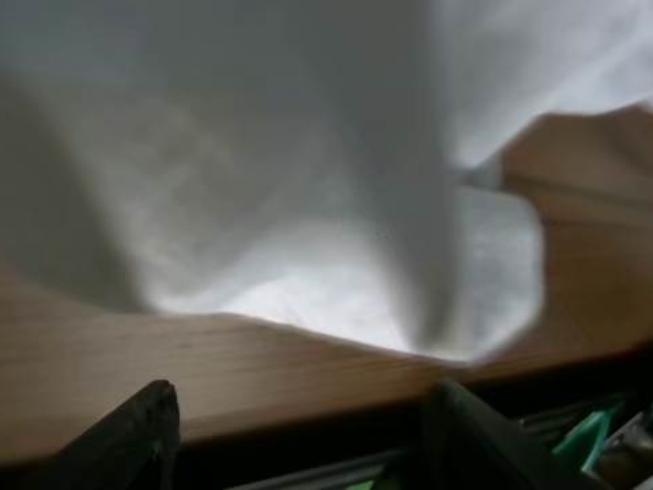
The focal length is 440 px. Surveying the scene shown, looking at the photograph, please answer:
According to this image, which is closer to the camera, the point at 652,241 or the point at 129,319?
the point at 129,319

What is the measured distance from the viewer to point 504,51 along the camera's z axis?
0.105 m

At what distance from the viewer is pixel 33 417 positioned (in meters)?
0.132

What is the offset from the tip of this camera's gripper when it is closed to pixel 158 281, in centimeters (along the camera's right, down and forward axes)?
(-3.8, -2.4, 1.9)

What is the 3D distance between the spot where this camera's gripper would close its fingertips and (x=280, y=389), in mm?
81

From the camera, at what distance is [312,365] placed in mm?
168

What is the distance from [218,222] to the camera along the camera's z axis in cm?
10.8

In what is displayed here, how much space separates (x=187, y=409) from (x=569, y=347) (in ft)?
0.669

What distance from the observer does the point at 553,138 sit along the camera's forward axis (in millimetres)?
131

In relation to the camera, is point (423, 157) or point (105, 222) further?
point (423, 157)

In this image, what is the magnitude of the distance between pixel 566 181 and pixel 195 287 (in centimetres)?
12.2

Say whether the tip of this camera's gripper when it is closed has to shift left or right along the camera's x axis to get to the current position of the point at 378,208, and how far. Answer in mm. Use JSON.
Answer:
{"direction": "right", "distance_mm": 21}

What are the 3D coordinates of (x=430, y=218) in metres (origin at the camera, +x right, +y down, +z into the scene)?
(0.031, -0.008, 0.135)

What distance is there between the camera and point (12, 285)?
0.326ft

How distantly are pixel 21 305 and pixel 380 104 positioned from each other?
9.9 centimetres

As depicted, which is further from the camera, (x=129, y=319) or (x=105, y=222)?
(x=129, y=319)

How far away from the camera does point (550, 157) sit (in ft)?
0.446

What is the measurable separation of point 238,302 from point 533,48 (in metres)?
0.102

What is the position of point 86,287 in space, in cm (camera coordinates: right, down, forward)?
(-6.0, 1.1, 10.7)

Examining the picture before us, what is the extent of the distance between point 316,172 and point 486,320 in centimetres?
12.0

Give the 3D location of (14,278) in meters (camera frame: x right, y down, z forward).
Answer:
(-0.073, 0.008, 0.098)

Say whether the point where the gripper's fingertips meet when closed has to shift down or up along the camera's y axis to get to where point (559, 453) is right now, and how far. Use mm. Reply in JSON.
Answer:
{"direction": "down", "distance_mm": 96}

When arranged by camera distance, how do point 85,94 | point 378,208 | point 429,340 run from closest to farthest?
point 85,94, point 378,208, point 429,340

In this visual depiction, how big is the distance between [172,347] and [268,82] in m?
0.086

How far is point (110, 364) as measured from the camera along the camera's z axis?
0.422 feet

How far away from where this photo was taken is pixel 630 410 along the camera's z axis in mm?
288

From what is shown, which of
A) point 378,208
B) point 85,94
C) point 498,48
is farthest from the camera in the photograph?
point 378,208
